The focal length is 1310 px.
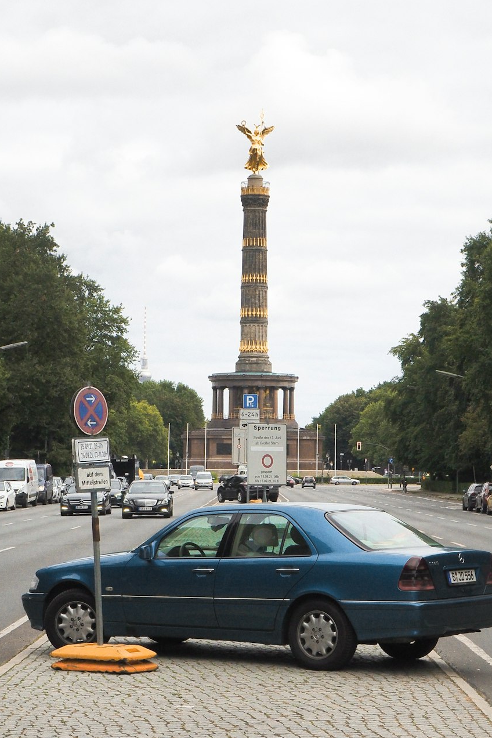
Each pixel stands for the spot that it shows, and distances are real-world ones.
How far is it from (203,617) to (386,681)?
1665mm

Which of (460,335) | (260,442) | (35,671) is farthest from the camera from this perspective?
(460,335)

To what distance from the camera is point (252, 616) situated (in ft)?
35.0

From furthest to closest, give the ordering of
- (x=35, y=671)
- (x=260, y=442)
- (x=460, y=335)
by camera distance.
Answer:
(x=460, y=335) > (x=260, y=442) > (x=35, y=671)

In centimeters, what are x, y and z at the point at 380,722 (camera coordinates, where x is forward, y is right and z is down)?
(825, 85, 223)

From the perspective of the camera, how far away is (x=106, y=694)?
369 inches

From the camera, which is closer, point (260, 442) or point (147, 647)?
point (147, 647)

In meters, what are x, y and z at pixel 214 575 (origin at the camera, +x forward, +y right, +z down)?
(10.85, -0.26, 1.72)

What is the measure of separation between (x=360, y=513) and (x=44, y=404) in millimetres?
62803

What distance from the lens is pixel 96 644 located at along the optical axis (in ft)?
35.9

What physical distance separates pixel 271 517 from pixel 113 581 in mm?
1503

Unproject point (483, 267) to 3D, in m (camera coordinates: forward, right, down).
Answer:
(61.94, 11.27, -4.80)

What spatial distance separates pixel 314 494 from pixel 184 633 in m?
64.9

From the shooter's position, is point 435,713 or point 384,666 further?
point 384,666

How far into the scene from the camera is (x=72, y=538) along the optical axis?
3042 centimetres

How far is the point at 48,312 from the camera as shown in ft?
237

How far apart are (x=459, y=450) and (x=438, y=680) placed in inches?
2740

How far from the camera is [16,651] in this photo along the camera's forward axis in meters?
11.9

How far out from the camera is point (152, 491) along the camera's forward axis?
4626 centimetres

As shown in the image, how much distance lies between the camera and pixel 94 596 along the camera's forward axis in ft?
37.3

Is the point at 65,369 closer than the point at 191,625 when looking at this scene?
No

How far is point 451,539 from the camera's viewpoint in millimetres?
29735

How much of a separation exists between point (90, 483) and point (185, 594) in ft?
4.26
